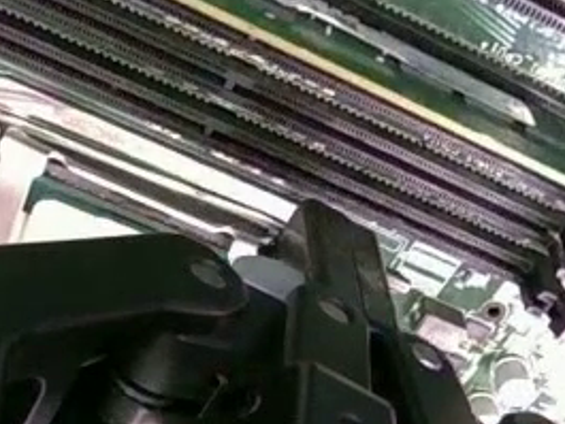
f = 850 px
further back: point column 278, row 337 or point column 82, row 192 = point column 82, row 192
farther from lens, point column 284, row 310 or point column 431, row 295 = point column 431, row 295
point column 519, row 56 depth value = 6.2 in
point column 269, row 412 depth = 3.8 in
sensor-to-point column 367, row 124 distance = 6.5 in
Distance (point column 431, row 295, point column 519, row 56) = 2.2 in
